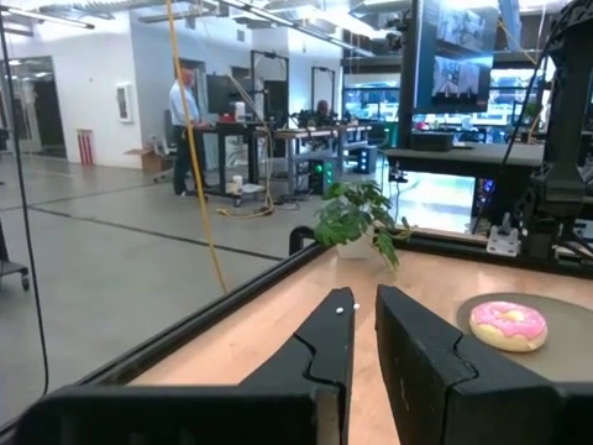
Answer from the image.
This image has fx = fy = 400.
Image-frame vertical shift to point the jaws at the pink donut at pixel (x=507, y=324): Down
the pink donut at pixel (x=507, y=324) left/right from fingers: 19 centimeters right
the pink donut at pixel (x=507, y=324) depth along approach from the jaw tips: 28 centimeters
